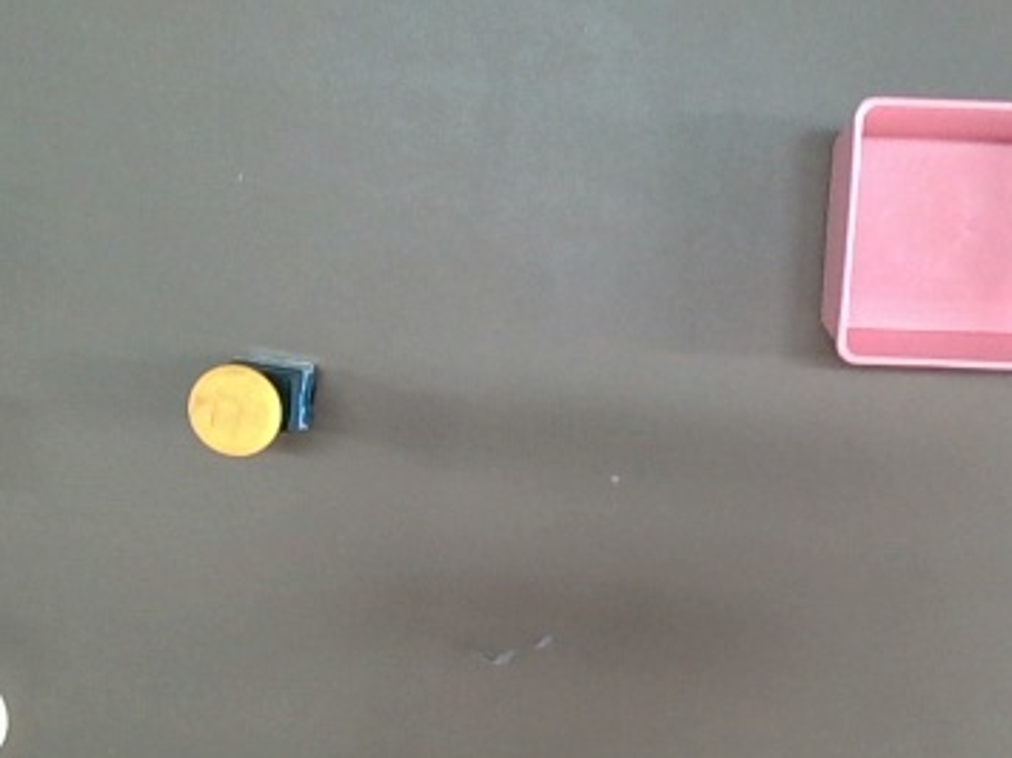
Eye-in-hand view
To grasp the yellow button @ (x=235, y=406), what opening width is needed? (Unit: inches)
1.6
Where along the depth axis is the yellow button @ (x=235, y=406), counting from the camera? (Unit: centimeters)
46.8
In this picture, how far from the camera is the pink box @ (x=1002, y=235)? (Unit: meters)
0.531
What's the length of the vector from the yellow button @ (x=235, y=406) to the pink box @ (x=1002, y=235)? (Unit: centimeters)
36.6
